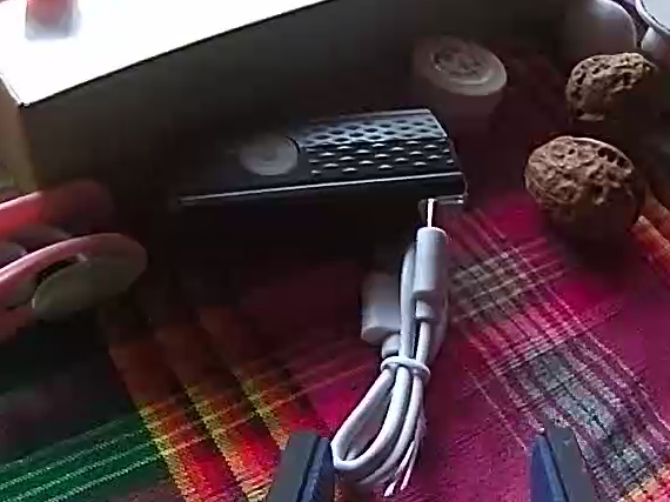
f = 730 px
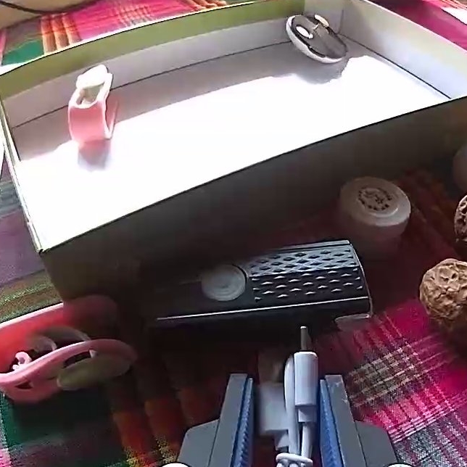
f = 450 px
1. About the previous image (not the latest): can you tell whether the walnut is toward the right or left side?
right
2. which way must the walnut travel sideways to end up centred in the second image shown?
left
